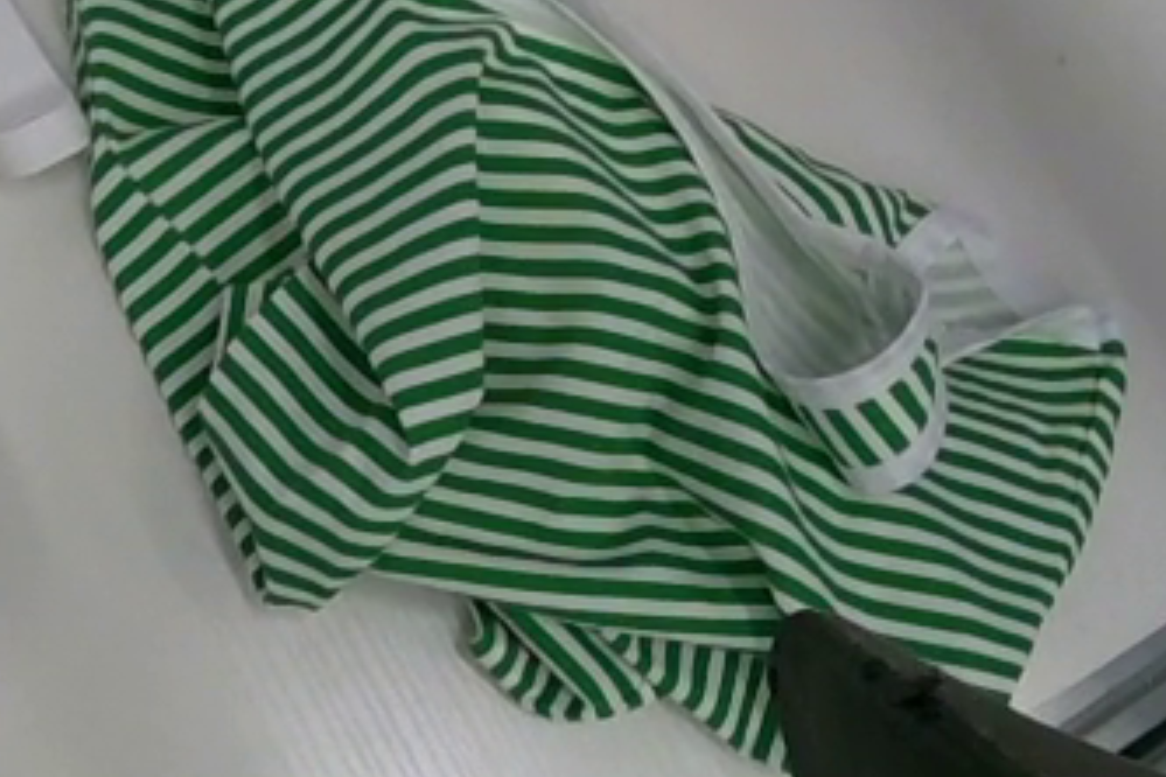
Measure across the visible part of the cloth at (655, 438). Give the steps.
Real span ≈ 33.8 cm
Edges: (70, 23), (1004, 685)
Apparent span = √((1004 − 70)² + (685 − 23)²) = 1145 px
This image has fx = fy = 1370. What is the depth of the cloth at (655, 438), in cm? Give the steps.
Distance = focal length × real span ÷ apparent span = 1370 × 33.8 ÷ 1145 = 40.4 cm
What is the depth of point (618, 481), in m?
0.383
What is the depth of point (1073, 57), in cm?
49.2
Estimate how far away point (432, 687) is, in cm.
40.4
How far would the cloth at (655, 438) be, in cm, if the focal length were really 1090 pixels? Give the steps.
Distance = focal length × real span ÷ apparent span = 1090 × 33.8 ÷ 1145 = 32.2 cm
